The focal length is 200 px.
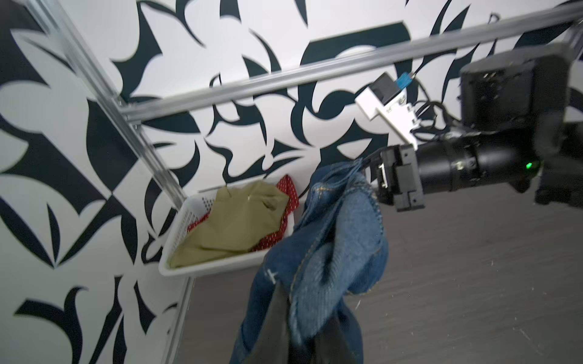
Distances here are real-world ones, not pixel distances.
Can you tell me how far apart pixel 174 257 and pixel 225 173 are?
0.267 m

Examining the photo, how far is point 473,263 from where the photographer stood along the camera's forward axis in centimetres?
50.0

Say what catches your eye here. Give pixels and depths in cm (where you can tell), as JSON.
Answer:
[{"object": "red dotted skirt", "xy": [287, 189], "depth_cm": 63.1}, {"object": "white perforated basket", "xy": [202, 271]}, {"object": "olive-green skirt", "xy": [239, 226], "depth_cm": 60.5}, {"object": "denim skirt", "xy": [331, 252]}]

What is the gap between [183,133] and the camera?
580 mm

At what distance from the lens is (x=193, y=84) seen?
50.9 centimetres

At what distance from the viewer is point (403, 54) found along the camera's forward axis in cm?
51.1

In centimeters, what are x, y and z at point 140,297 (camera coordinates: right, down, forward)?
(-37.2, 27.0, 48.1)

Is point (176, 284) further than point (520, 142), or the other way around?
point (176, 284)

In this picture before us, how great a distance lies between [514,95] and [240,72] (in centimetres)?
49.6

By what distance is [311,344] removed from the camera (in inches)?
2.44

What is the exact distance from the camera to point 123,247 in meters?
0.464

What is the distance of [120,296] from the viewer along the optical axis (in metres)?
0.436

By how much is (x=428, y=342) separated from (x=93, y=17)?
91.9 centimetres

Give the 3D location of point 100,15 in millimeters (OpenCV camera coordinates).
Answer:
(-404, -304, 417)

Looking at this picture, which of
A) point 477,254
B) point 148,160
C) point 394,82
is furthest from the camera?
point 148,160

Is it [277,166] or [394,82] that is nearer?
[394,82]

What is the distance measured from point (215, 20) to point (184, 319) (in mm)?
673

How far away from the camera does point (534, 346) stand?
380 mm
